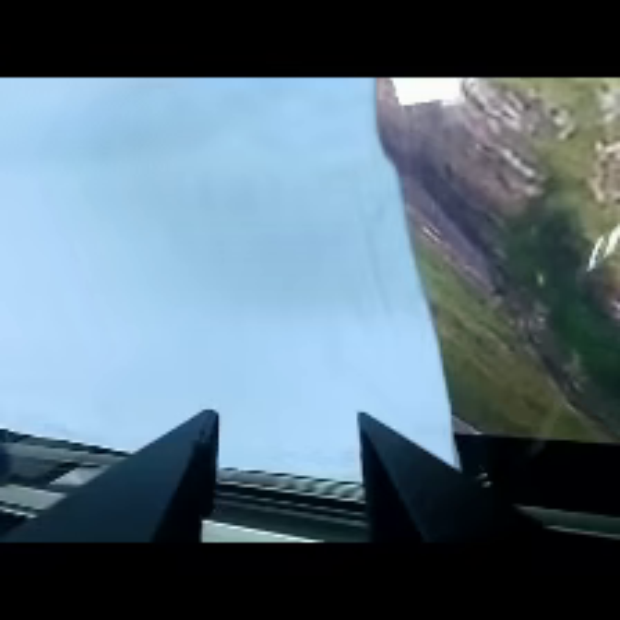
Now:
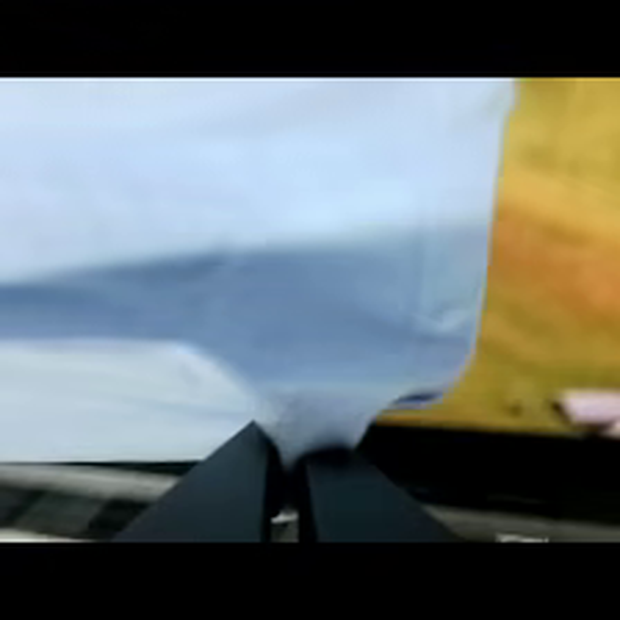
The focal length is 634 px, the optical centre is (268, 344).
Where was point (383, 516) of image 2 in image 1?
on the gripper
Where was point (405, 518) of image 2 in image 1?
on the gripper
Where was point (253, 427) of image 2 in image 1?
on the gripper
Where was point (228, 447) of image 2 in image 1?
on the gripper
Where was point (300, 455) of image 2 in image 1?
on the gripper
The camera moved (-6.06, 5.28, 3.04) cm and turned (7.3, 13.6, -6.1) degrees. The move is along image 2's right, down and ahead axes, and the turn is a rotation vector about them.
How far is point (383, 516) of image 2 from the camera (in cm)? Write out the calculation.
Same point in image 1: it moves with the camera, so can't triangulate
Depth by eye ≈ 10.5 cm
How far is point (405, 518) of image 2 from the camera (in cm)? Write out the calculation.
Same point in image 1: it moves with the camera, so can't triangulate
Depth by eye ≈ 10.4 cm
